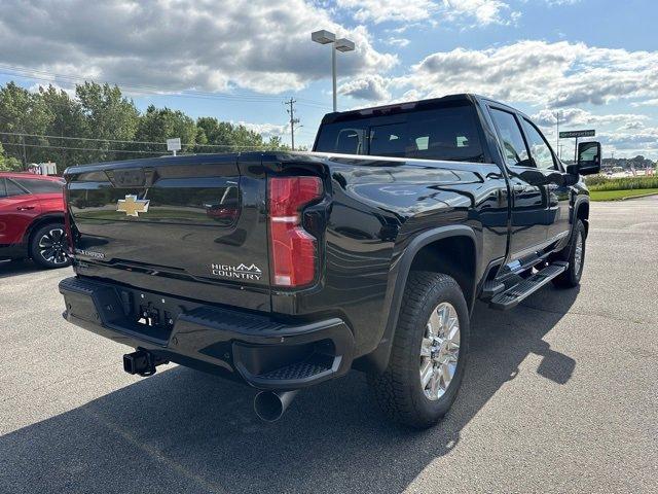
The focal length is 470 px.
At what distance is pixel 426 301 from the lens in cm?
251

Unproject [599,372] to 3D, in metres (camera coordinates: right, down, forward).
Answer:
(1.95, 0.90, 3.40)

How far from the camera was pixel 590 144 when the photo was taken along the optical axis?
5.10 meters

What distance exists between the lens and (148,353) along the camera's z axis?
2.48 meters

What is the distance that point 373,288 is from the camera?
2.19 m

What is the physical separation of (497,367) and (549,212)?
1735mm

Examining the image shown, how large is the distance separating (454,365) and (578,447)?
29.5 inches

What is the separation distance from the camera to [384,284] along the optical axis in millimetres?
2221

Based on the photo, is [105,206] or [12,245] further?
[12,245]

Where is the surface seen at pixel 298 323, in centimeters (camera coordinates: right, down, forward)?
(-13, 32, 198)

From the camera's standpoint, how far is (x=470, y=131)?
12.1 ft

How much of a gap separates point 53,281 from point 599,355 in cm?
675

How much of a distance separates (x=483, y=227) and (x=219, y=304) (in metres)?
1.85

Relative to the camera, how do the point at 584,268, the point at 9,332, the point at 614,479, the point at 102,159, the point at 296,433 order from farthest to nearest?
the point at 102,159, the point at 584,268, the point at 9,332, the point at 296,433, the point at 614,479

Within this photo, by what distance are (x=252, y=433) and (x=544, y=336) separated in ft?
9.16

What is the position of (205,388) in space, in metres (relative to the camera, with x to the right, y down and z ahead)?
(-0.86, 0.98, 3.28)

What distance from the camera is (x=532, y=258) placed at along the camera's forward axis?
4512mm

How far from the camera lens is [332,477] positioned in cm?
229

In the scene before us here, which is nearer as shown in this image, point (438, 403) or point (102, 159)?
point (438, 403)

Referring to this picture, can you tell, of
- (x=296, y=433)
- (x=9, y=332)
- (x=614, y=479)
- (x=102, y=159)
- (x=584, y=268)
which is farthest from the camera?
(x=102, y=159)

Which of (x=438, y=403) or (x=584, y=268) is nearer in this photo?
(x=438, y=403)

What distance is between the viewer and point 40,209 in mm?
7430

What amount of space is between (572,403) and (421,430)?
1.05m
